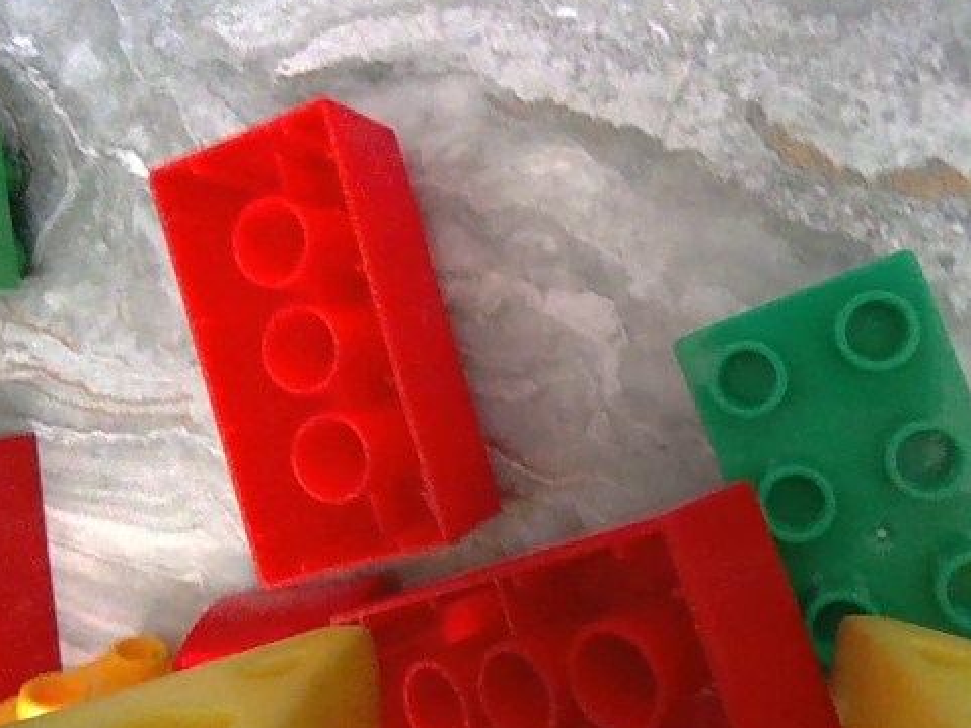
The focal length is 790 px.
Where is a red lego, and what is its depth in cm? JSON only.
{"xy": [294, 228], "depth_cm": 11.4}
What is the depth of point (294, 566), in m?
0.114
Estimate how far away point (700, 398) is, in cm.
10.2
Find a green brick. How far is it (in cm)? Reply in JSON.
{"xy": [830, 390], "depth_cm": 9.7}
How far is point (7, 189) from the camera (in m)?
0.151
